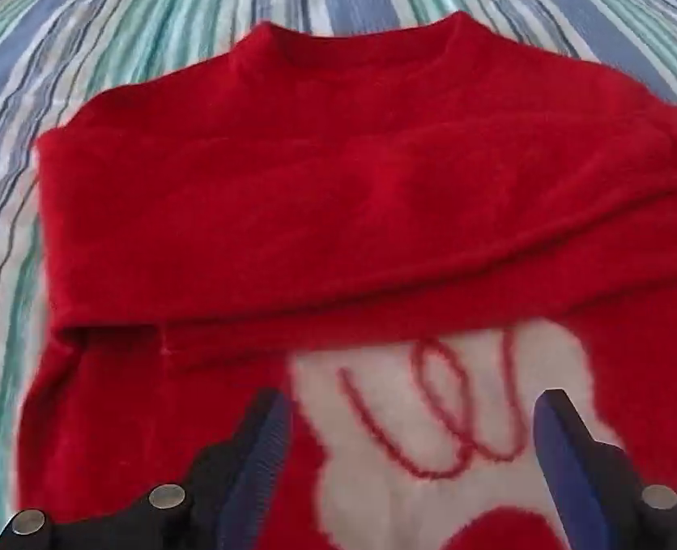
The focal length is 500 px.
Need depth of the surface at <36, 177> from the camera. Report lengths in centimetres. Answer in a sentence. It's 25.5cm away.
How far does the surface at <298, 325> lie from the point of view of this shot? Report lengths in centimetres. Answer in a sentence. It's 19.0cm away.
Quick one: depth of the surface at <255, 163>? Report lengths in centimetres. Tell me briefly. Close to 24.4cm.
